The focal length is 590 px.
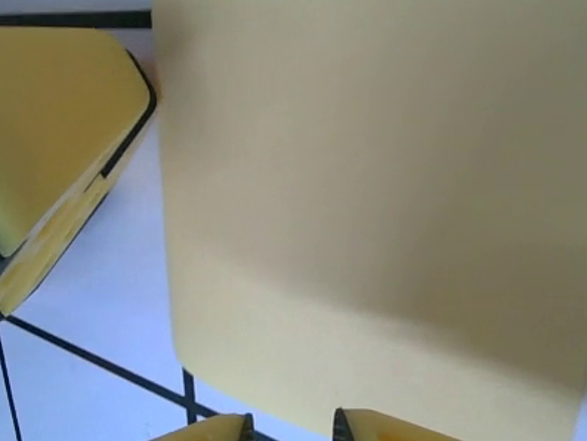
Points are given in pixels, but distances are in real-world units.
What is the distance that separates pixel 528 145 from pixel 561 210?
0.037 feet

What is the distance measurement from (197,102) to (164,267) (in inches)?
1.78

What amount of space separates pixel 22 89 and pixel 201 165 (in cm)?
5.0

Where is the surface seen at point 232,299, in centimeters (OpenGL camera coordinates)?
(-1.4, -1.9, -13.8)

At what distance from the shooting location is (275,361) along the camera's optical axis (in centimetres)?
13.6

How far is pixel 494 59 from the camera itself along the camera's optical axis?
9.0cm

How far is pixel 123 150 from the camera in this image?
0.127 m

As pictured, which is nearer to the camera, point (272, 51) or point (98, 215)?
point (272, 51)

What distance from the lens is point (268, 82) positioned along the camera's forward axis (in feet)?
0.377

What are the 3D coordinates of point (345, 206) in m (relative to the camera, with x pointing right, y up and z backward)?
(0.010, 0.003, -0.113)

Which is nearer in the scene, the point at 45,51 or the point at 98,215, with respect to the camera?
the point at 45,51

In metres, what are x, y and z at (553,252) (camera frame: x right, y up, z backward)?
(0.042, -0.005, -0.094)

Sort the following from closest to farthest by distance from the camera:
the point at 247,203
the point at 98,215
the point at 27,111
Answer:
the point at 27,111 → the point at 247,203 → the point at 98,215

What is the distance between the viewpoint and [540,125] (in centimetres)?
9.0

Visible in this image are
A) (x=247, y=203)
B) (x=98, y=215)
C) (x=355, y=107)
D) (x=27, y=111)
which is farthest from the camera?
(x=98, y=215)

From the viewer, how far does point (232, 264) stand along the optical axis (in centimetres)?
13.5

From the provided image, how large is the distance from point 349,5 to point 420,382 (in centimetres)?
7.2

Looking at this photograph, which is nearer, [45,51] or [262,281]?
[45,51]

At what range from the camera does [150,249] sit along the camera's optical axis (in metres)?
0.150

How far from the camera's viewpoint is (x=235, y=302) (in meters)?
0.138

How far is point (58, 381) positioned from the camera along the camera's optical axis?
0.652 feet

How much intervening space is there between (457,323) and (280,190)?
4.3 cm

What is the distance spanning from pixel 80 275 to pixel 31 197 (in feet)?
0.316
